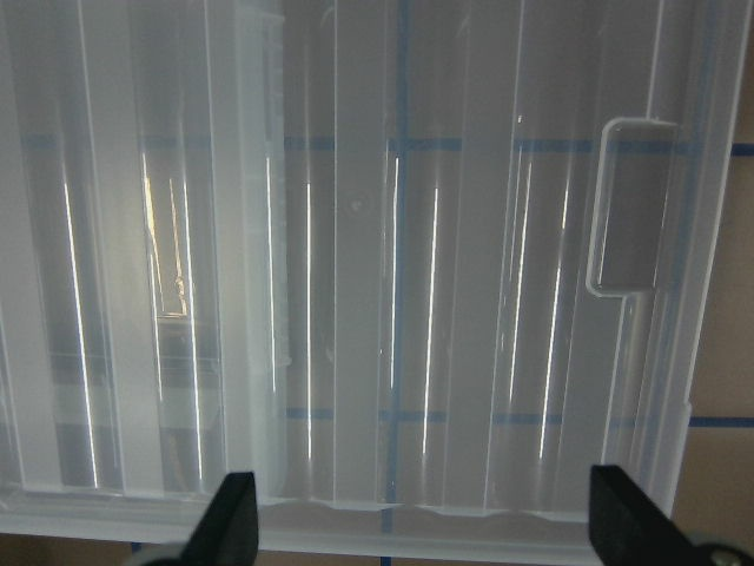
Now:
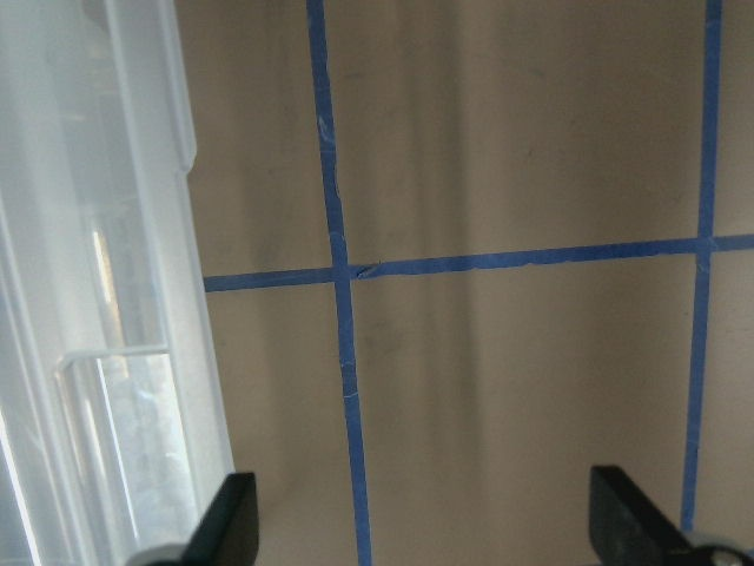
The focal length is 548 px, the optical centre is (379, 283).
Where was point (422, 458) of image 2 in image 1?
[440, 306]
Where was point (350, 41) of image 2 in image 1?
out of view
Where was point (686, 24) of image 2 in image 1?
out of view
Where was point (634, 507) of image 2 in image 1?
on the gripper
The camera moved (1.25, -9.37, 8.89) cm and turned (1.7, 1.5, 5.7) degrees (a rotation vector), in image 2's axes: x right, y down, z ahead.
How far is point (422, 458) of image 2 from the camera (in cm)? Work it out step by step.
In image 1: (440, 306)
Lens distortion: small
With the camera's turn undone = (440, 306) rotated by (-1.7, -1.5, -5.7) degrees = (428, 317)
Parallax in y = 317 - 458 = -141 px
Pixels from centre = 317 - 283 = 34 px
Depth = (focal length * move down - pixels from centre * move ahead) / parallax = (548 * (-9.37) - 34 * 8.89) / (-141) = (-5134.76 - 302.26) / (-141) = -5437.02 / (-141) = 38.6 cm
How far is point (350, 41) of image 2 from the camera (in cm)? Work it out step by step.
In image 1: out of view, so can't triangulate
Estimated depth ~ 32.6 cm
